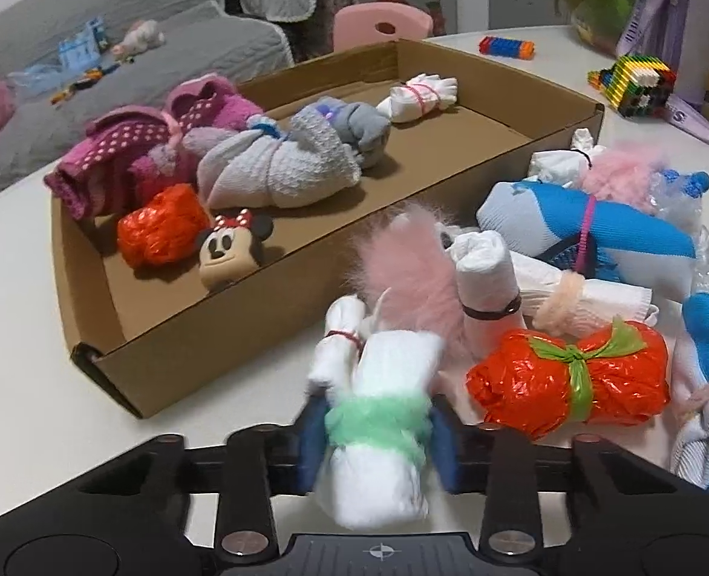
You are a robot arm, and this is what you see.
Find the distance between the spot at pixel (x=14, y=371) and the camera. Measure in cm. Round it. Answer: ~22 cm
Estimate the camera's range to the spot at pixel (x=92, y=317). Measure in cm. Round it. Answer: ~18 cm
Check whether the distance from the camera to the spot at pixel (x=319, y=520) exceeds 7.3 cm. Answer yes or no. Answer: Yes
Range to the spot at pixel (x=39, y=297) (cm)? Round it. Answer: ~26 cm
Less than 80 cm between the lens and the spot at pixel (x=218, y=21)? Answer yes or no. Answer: No
